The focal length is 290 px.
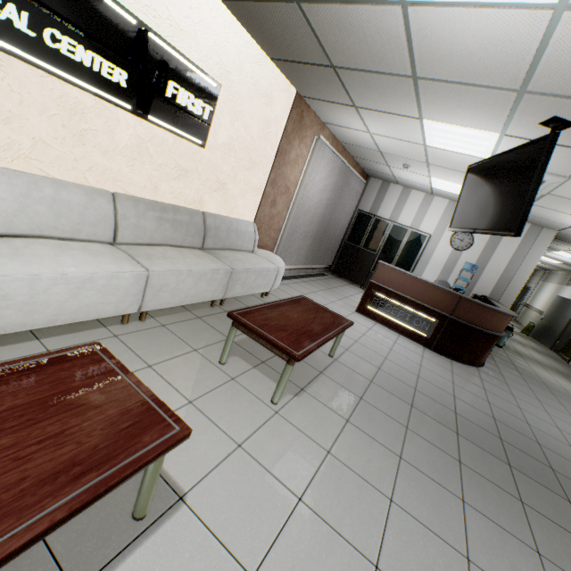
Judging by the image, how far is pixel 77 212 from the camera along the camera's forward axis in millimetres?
2551

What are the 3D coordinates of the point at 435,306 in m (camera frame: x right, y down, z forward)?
(2.86, 0.40, 5.43)

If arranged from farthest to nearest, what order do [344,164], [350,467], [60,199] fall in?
[344,164] > [60,199] > [350,467]

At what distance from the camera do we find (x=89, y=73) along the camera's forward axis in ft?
7.79

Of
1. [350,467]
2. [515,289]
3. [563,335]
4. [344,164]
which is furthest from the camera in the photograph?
[563,335]

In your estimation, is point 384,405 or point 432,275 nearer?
point 384,405

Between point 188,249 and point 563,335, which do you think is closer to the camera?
point 188,249

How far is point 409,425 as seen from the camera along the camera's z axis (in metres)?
2.92

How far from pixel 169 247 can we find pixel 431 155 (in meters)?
4.77

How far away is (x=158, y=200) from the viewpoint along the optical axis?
3.45 m

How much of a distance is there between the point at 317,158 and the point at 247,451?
215 inches

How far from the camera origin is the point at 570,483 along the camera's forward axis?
2979 millimetres

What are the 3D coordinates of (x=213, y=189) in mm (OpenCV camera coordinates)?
(-1028, -1373, 4086)

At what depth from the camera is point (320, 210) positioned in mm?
7016

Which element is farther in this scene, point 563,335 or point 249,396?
point 563,335

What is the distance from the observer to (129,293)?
259 centimetres

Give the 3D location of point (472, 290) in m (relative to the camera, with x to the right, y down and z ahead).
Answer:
(5.23, 0.14, 7.99)

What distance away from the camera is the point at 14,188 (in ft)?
7.15

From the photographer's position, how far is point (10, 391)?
3.78 feet

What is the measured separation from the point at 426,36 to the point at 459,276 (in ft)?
23.1

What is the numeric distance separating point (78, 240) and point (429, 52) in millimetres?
3662

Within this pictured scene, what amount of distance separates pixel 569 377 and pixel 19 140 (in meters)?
11.8

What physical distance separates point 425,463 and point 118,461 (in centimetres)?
246
